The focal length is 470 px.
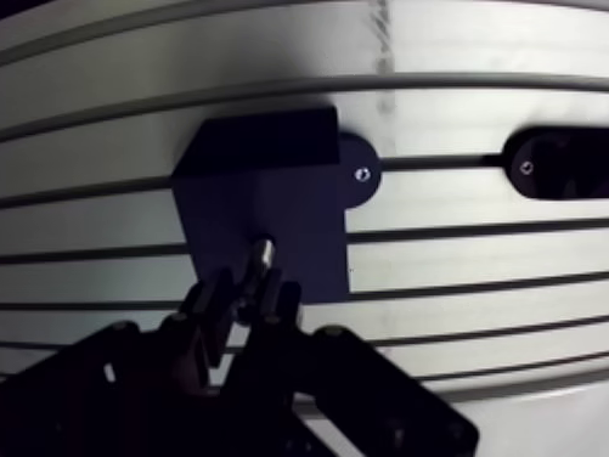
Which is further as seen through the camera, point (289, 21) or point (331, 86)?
point (331, 86)

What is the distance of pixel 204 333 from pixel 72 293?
242mm

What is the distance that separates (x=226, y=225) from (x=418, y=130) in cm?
12.0

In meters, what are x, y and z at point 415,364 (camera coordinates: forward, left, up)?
(0.360, -0.089, -0.110)

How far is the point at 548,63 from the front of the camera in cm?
22.1

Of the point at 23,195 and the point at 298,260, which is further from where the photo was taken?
the point at 23,195

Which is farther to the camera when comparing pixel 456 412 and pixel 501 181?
pixel 501 181

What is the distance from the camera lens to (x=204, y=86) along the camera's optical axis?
0.241m

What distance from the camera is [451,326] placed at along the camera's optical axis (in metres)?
0.334

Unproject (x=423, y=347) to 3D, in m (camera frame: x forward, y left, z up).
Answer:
(0.348, -0.092, -0.092)

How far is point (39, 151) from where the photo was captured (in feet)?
0.868

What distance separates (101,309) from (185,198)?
0.195 meters

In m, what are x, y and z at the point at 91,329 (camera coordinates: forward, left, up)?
(0.357, 0.180, -0.084)

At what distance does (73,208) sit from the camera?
0.288m

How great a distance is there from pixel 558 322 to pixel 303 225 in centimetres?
25.7

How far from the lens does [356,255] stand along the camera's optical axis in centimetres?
30.1

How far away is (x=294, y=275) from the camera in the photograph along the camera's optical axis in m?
0.220

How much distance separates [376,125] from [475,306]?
0.526 ft

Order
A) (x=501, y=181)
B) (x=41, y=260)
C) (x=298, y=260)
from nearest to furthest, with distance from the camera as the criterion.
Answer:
1. (x=298, y=260)
2. (x=501, y=181)
3. (x=41, y=260)

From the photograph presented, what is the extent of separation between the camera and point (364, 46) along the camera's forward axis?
22.6 centimetres

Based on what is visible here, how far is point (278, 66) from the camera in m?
0.234

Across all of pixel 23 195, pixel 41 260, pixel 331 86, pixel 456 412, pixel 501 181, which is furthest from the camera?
pixel 41 260

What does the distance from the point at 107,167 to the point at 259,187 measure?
129 mm
